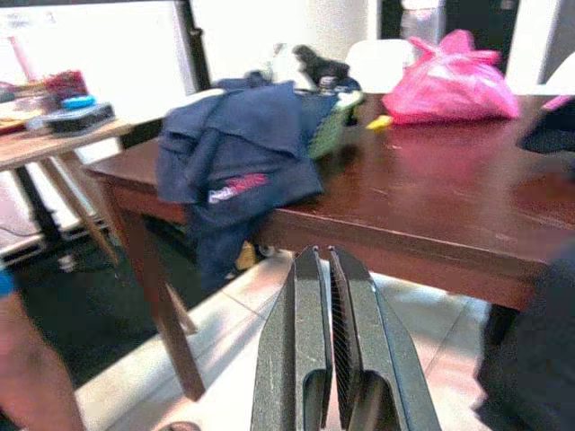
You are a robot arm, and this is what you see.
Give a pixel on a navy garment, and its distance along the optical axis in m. <237, 171>, 0.415 m
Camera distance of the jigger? No jigger in view, so I can't say.
